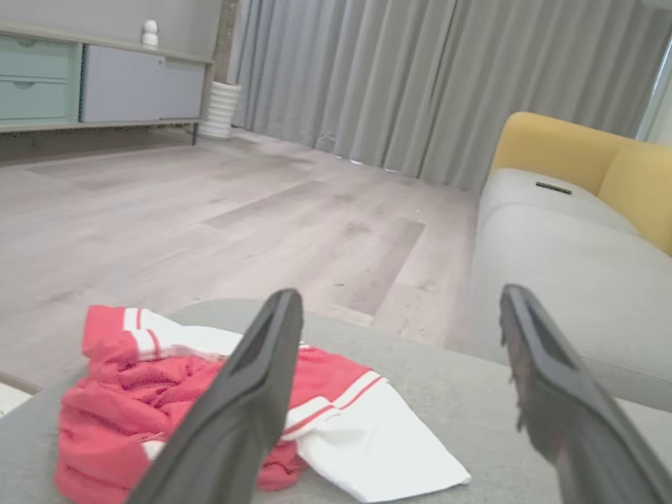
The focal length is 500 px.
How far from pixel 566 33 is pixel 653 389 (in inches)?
134.95

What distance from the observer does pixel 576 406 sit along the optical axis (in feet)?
0.23

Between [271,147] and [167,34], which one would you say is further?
[271,147]

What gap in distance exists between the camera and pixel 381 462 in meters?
0.33

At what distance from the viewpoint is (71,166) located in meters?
2.19

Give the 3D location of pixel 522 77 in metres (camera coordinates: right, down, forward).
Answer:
(1.346, -1.267, 3.515)

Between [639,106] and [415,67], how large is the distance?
5.364ft

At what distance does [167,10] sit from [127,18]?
1.187 ft

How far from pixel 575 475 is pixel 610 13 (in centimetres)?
404.6

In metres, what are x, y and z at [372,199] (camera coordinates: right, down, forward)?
(0.208, -0.299, 2.838)

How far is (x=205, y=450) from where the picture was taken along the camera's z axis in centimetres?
7.1

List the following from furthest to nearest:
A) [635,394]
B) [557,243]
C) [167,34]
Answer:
[167,34], [557,243], [635,394]

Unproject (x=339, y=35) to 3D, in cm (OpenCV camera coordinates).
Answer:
(3.0, -162.4, 380.2)

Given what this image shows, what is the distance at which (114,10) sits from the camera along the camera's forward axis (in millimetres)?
2729

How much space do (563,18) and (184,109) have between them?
101.90 inches

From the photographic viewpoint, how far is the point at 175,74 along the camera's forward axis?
2715 millimetres

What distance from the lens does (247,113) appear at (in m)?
4.15

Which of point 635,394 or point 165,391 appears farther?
point 635,394

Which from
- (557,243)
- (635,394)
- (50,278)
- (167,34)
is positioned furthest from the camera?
(167,34)

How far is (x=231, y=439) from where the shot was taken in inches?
2.88

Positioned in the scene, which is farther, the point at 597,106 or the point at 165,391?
the point at 597,106

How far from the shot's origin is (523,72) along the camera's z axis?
350.4cm

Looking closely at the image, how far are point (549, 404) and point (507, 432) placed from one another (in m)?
0.35
